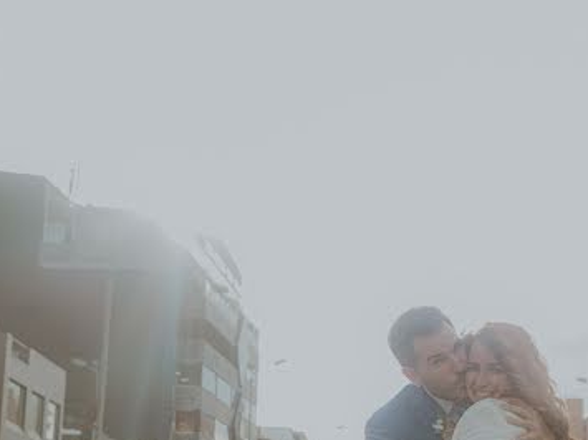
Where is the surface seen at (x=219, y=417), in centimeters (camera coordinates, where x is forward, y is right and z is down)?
(7925, -406, 1084)

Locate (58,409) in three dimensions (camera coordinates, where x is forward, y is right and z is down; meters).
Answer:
(60.76, -9.70, 7.88)

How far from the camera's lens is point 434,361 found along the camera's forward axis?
4777 millimetres

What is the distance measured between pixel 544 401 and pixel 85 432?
226ft

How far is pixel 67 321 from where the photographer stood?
241 feet

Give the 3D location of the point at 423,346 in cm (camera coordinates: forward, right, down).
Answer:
(480, 43, 42)

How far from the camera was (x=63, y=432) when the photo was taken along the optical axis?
214ft

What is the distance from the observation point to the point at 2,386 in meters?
52.4

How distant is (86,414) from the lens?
71.8m

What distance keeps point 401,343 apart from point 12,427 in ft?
165

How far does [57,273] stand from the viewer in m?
73.6

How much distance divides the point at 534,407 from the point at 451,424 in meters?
0.58

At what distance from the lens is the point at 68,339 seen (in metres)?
73.3

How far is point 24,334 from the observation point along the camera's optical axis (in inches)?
2898

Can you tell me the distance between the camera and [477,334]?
4.32 metres
